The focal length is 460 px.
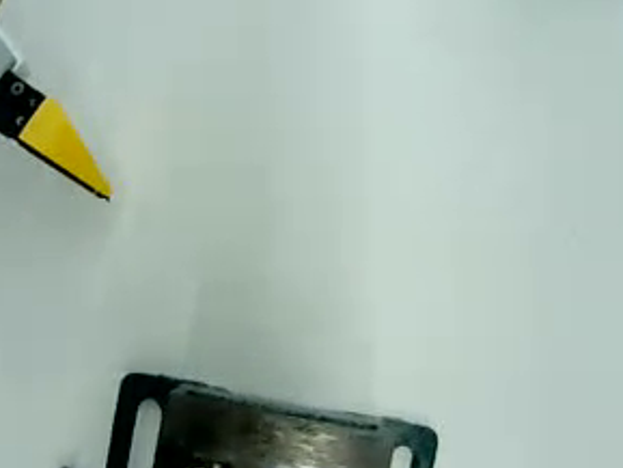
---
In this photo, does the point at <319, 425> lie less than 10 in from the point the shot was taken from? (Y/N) Y
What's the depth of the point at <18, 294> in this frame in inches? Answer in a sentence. The estimated depth of the point at <18, 294> from the camera is 7.2 in.
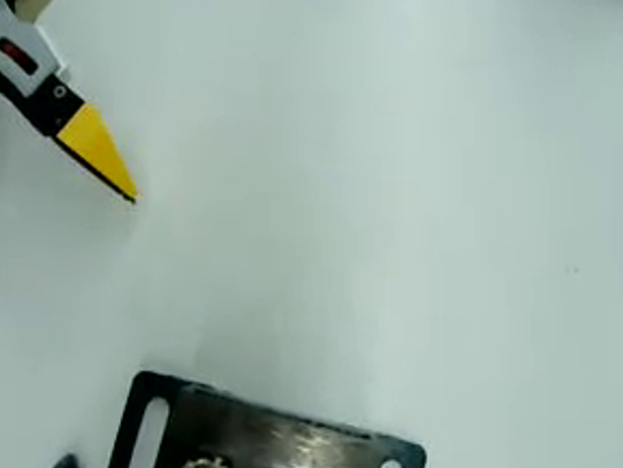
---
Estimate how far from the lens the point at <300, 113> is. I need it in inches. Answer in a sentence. The camera depth at the point at <300, 113> is 9.8 in.
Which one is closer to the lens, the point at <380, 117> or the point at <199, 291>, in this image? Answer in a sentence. Of the two, the point at <380, 117> and the point at <199, 291>, the one nearest the camera is the point at <199, 291>.
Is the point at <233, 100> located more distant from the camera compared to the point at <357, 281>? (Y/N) Y
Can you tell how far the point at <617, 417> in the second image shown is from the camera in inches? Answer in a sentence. The estimated depth of the point at <617, 417> in the second image shown from the camera is 7.8 in.
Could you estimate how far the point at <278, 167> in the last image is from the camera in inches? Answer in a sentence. The estimated depth of the point at <278, 167> in the last image from the camera is 9.2 in.
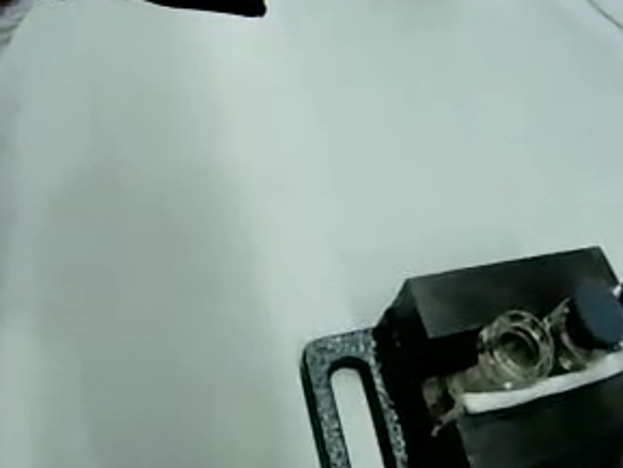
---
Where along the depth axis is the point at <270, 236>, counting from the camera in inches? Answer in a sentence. In this image, the depth of the point at <270, 236> is roughly 7.3 in.
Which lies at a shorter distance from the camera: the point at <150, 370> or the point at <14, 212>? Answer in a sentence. When the point at <150, 370> and the point at <14, 212> are compared by distance to the camera, the closer is the point at <150, 370>.
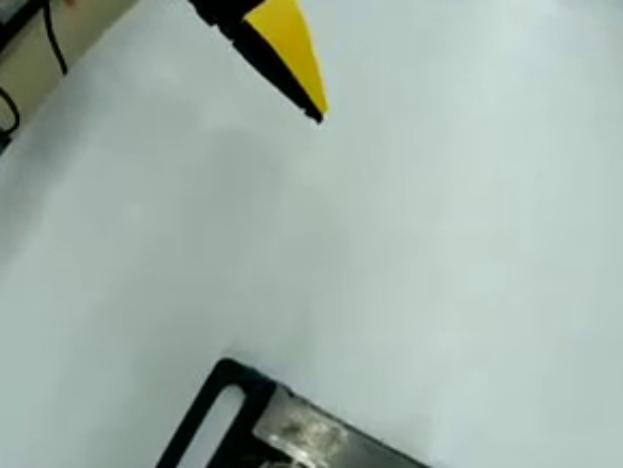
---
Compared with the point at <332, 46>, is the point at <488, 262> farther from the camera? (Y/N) N
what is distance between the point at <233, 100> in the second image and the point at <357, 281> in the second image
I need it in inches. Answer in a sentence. The Euclidean distance from the point at <233, 100> in the second image to the point at <357, 281> in the second image measures 4.8 in.
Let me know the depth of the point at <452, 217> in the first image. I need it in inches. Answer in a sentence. The point at <452, 217> in the first image has a depth from the camera of 8.4 in.
